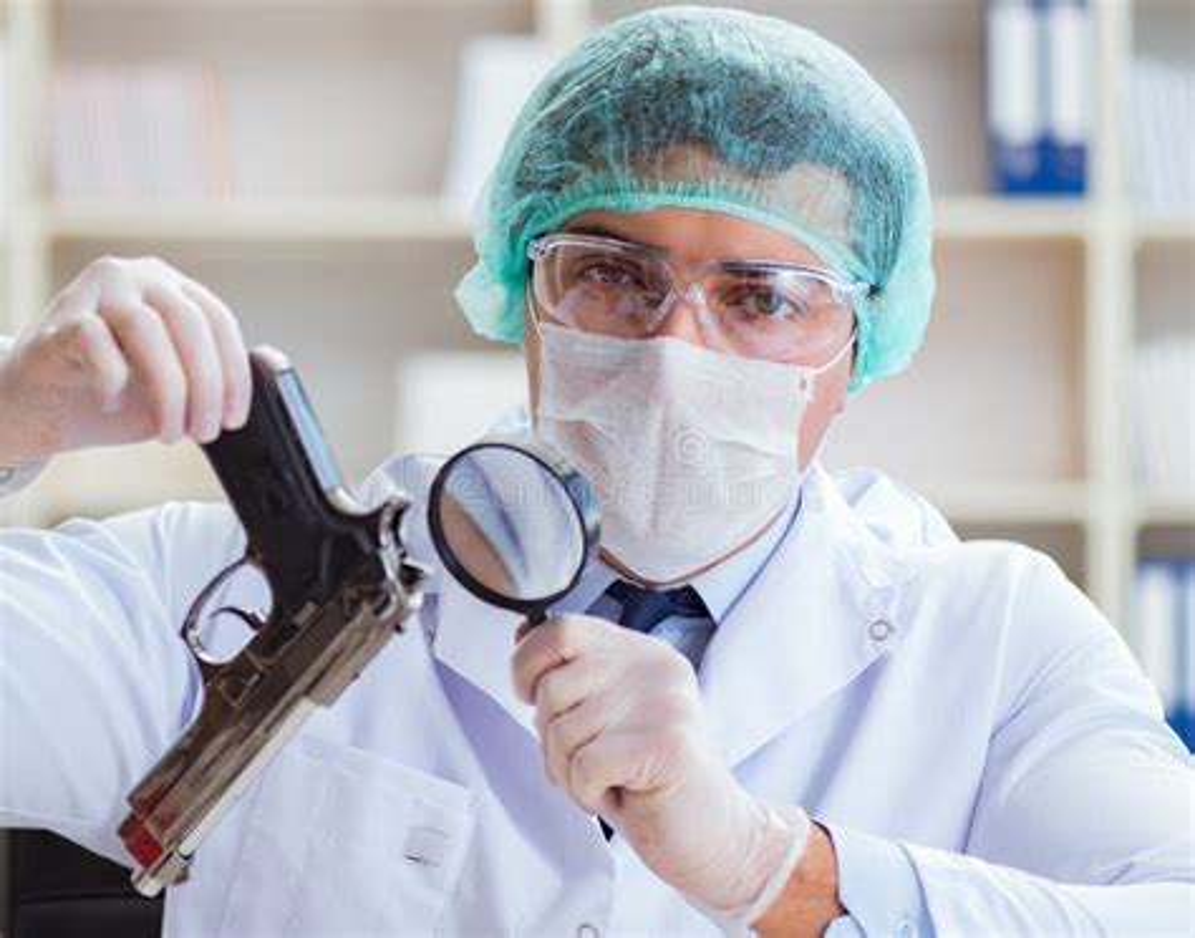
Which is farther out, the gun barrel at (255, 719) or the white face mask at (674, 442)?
the white face mask
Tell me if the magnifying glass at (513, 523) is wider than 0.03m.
yes
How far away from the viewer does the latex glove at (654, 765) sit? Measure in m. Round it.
approximately 1.29m
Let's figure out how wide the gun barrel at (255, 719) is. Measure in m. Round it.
approximately 0.04m
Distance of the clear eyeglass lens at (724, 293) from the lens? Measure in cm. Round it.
approximately 151cm
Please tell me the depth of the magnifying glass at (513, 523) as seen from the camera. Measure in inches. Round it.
approximately 51in
